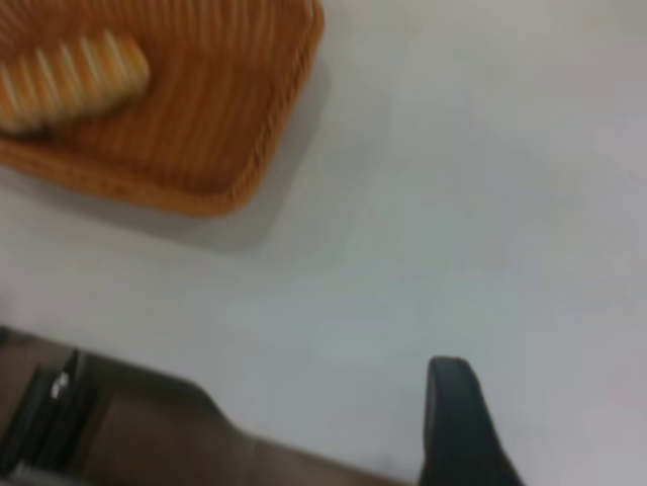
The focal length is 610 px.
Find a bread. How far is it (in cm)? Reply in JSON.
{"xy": [70, 81], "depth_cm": 50.2}
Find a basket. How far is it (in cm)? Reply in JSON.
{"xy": [274, 131], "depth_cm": 45.1}
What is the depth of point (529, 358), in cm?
49.1
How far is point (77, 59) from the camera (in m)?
0.508
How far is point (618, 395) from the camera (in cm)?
48.2
